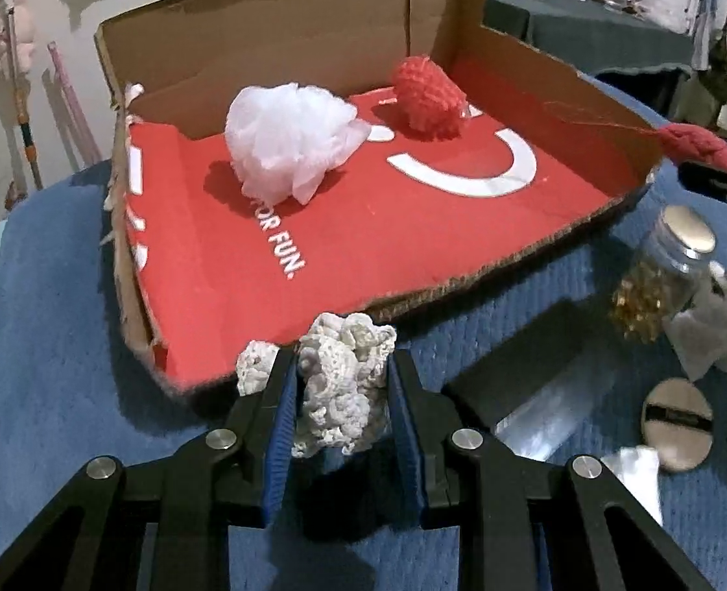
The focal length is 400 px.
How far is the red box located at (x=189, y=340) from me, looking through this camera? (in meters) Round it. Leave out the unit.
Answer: 0.17
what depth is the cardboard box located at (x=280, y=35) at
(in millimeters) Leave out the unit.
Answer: 287
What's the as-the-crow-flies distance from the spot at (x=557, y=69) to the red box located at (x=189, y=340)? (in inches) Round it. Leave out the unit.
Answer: 14
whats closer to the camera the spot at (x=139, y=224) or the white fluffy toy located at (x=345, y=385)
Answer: white fluffy toy located at (x=345, y=385)
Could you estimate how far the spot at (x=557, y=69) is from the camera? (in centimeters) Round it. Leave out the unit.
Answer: 28
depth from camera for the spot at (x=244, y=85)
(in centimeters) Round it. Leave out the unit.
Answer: 31
